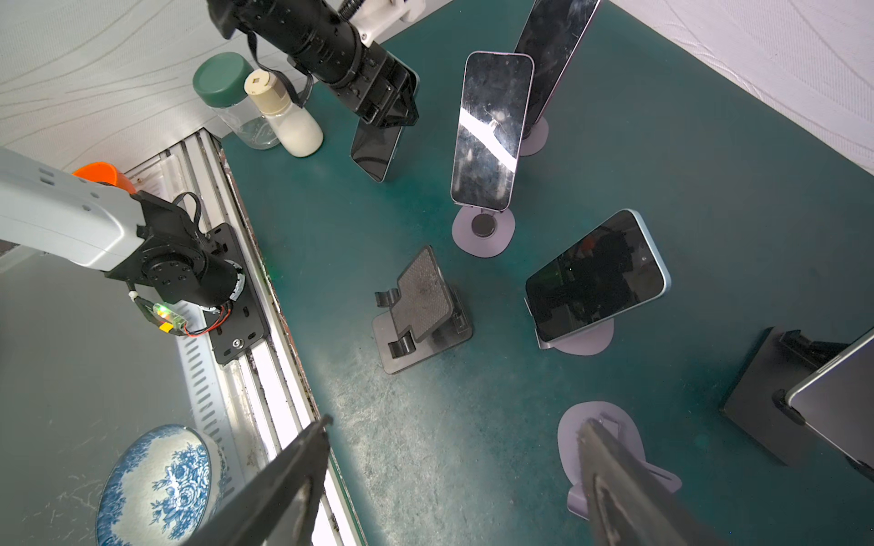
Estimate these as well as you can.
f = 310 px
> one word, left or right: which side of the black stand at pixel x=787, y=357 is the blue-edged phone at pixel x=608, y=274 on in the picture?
Left
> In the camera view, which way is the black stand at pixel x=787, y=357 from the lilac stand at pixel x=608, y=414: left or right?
Right
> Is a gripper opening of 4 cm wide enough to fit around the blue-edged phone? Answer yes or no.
No
